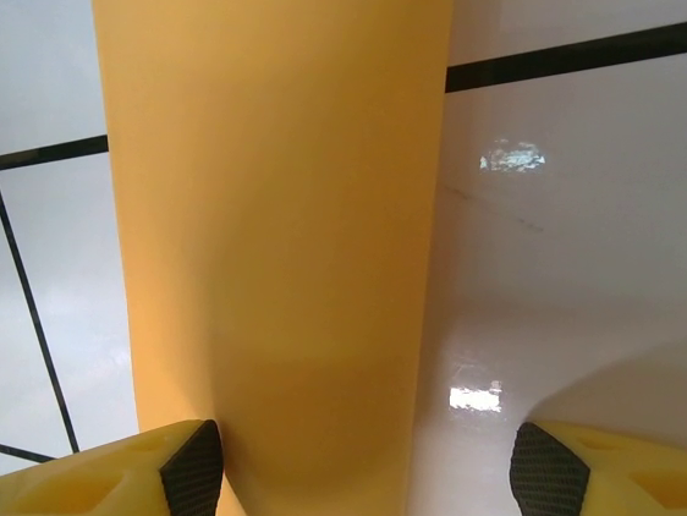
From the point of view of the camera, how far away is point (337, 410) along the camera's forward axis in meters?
0.10

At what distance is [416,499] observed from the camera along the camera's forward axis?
0.342 ft

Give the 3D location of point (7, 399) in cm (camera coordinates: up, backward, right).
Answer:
(-5.0, -17.2, -11.8)

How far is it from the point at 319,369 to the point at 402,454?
0.084 feet

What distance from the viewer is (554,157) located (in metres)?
0.07

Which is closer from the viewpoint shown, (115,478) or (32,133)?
(115,478)

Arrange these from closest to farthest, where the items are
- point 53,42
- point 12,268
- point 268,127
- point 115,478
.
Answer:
1. point 115,478
2. point 268,127
3. point 53,42
4. point 12,268

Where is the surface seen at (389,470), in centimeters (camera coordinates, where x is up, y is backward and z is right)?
(-4.7, -10.5, 1.0)

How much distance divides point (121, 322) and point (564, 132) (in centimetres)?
11.7

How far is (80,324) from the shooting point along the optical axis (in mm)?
141

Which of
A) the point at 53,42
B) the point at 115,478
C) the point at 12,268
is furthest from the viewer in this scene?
the point at 12,268

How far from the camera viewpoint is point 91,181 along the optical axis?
12.3 centimetres

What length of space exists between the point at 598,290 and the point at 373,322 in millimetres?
41

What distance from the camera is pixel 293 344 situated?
0.10m

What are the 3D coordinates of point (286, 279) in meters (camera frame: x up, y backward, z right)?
(-0.004, -0.099, -0.011)

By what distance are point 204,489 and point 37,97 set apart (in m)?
0.10

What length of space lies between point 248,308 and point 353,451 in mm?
39

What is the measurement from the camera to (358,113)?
0.282 feet

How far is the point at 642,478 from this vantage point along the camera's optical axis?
6.7 cm

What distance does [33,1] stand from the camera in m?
0.12

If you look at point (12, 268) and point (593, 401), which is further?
point (12, 268)

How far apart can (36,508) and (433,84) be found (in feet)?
0.28
